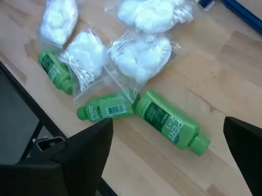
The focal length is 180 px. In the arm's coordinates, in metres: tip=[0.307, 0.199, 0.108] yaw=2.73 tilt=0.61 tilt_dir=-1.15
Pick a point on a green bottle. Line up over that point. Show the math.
Green bottle: at (170, 126)
Where the gripper would land: (209, 116)
Error right in the image ≈ -0.040 m
Error up in the image ≈ -0.012 m
Image right, in the arm's axes = (cos(yaw), sin(yaw)) = (cos(2.73), sin(2.73)) = (-0.916, 0.400)
Image up, in the arm's axes = (-sin(yaw), cos(yaw)) = (-0.400, -0.916)
Move = error right · image right + error up · image up = -0.040 · (-0.916, 0.400) + (-0.012) · (-0.400, -0.916) = (0.041, -0.005) m
Goal = tip + move = (0.307, 0.199) + (0.041, -0.005) = (0.348, 0.194) m
Distance to move = √(0.041² + (-0.005)²) = 0.041 m
Lined up before the move (within 0.02 m)? 0.041 ≥ 0.02, so no
